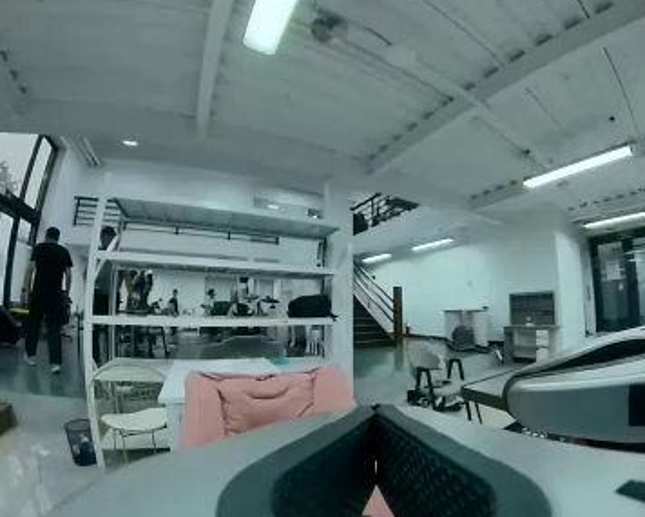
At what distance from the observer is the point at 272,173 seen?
10.674 feet

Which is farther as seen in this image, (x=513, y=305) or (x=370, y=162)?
(x=513, y=305)

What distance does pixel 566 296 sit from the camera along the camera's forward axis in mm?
3525

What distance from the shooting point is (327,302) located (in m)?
2.40

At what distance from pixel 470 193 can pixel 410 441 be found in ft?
15.17

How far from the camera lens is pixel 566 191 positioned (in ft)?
10.89

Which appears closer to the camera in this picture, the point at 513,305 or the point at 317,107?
the point at 317,107

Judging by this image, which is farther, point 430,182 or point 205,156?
point 430,182

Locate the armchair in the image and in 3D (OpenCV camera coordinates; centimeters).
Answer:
(250, 399), at (-29.2, 54.5, 100.4)

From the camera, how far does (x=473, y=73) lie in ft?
5.73

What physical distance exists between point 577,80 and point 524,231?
126.90 inches

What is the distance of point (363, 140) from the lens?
2.92 meters

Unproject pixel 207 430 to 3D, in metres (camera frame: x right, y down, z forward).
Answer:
(-0.415, 0.583, 0.842)

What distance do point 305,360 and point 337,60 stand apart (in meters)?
2.64

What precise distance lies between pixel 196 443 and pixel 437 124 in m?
2.81

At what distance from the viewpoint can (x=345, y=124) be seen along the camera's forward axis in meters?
2.66

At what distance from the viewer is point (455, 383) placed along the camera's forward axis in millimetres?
2045

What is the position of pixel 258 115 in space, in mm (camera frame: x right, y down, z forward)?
(-669, -1411, 2581)
